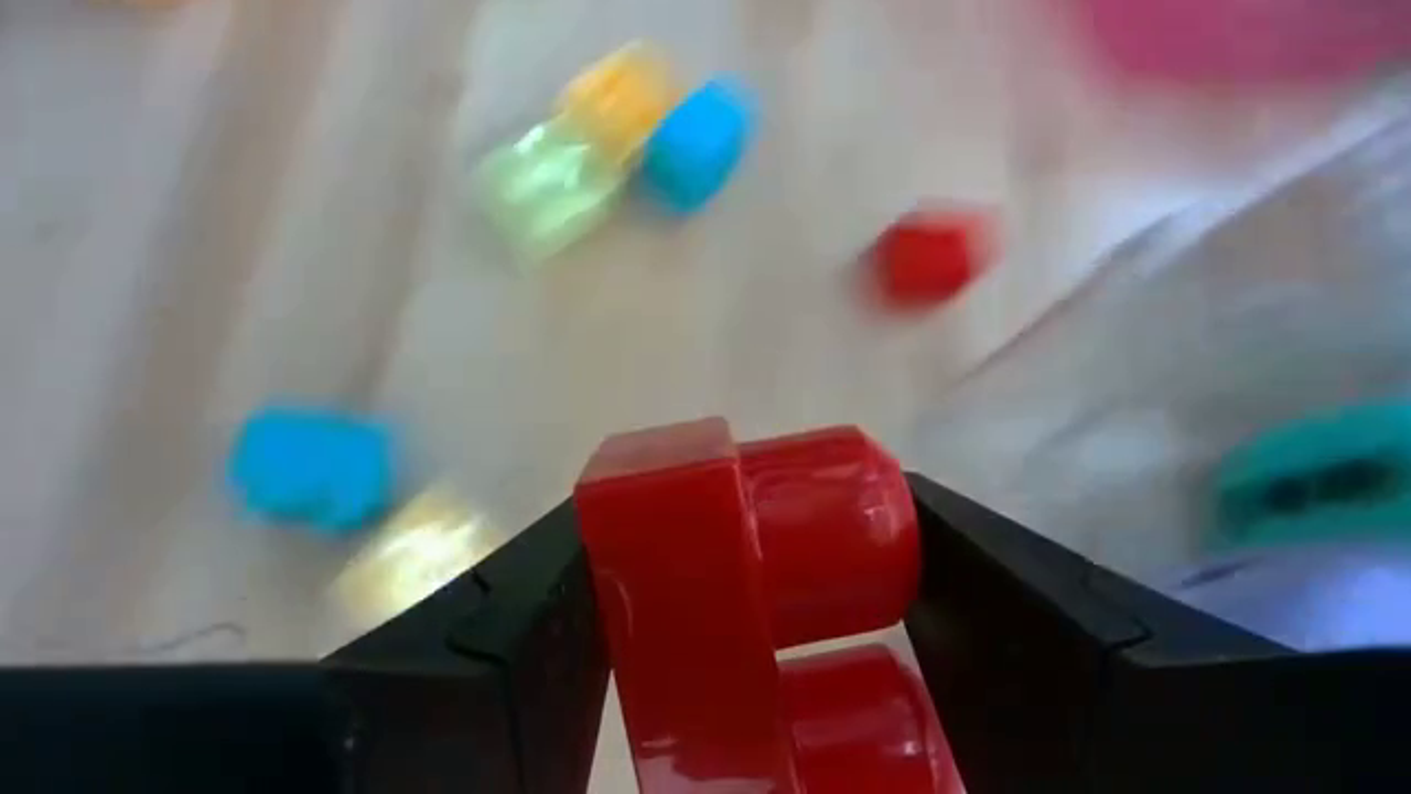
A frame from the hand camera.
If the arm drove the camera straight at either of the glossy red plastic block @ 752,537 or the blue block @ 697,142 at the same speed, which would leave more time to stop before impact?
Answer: the blue block
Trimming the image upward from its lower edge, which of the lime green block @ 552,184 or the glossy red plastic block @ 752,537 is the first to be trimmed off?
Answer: the glossy red plastic block
